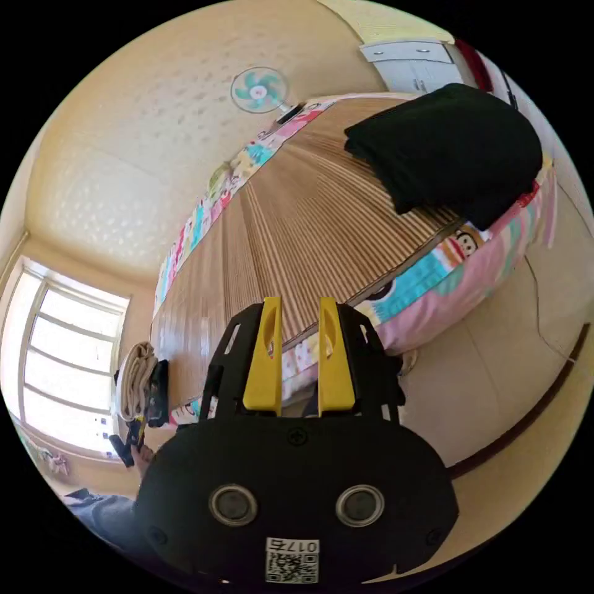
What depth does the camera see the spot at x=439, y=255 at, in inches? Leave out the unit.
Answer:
8.8
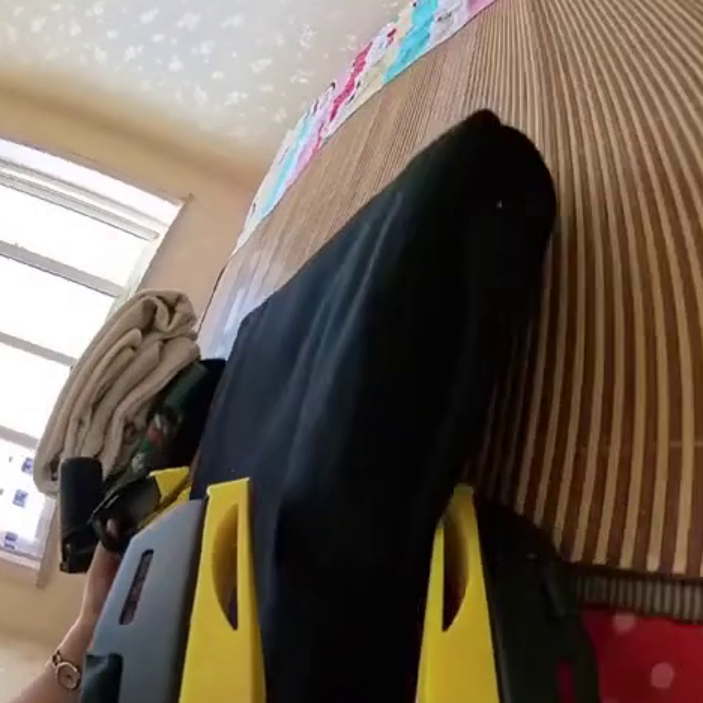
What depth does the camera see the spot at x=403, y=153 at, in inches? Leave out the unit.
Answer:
23.8
